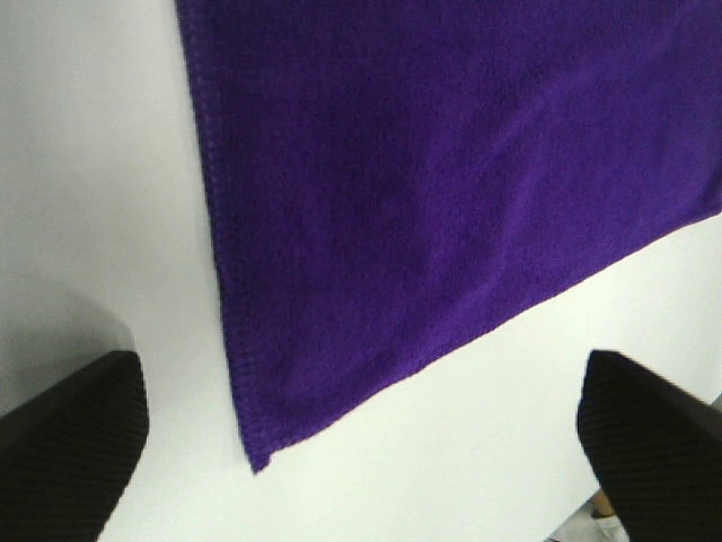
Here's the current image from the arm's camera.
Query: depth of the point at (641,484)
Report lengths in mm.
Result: The camera is 99mm from the point at (641,484).
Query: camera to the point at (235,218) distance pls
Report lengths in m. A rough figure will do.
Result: 0.12m.
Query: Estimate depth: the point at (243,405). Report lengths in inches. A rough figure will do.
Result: The depth is 5in.
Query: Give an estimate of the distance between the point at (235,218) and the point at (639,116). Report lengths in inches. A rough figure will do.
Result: Approximately 7in.
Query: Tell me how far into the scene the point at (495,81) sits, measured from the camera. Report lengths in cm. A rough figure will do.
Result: Looks like 17cm.
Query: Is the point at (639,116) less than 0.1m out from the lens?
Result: No
